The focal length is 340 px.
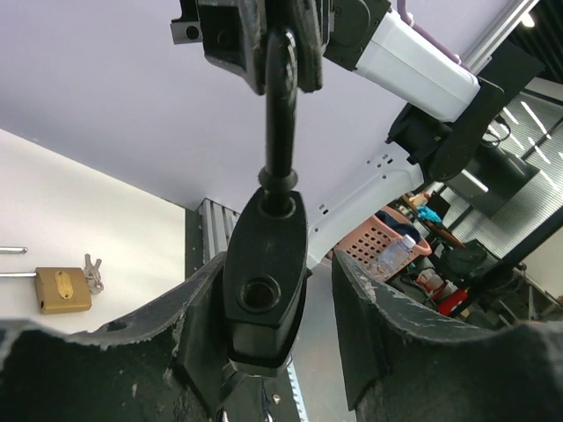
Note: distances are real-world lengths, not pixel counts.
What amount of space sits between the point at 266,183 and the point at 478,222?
4.08 m

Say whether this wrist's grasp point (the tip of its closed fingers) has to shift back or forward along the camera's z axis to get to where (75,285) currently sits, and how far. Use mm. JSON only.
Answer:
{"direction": "forward", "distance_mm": 223}

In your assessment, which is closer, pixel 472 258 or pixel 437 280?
pixel 472 258

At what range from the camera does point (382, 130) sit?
767mm

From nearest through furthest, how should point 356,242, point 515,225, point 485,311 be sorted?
1. point 356,242
2. point 485,311
3. point 515,225

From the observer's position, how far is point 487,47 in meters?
0.69

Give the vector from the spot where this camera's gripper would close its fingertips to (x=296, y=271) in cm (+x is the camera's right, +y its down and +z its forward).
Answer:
(0.5, 0.0, -3.9)

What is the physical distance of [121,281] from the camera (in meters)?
0.44

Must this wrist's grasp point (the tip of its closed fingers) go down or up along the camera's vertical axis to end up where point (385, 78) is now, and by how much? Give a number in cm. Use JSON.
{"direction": "up", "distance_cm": 14.1}

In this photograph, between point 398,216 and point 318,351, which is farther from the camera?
point 398,216

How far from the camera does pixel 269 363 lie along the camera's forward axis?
0.385 feet

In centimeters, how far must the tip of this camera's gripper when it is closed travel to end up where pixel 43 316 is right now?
32.1

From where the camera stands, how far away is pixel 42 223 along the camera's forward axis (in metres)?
0.43

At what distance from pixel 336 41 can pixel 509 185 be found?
3.84m

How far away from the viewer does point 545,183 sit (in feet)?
10.95

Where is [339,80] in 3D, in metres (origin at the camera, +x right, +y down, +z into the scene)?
(0.102, -0.254, 0.669)

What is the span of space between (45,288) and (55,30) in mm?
415

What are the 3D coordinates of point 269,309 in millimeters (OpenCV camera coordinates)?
(-5, 30, 104)

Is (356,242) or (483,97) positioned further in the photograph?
(356,242)

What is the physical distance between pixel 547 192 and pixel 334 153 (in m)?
3.52

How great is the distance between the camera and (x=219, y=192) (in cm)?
75.6

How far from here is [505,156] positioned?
11.423 feet

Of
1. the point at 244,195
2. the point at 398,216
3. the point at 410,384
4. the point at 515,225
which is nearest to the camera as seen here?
the point at 410,384

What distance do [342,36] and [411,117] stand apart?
20.5 centimetres

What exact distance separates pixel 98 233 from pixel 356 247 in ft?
2.00

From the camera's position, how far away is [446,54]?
0.36m

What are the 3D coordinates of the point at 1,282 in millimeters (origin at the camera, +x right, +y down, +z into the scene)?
(-287, 72, 341)
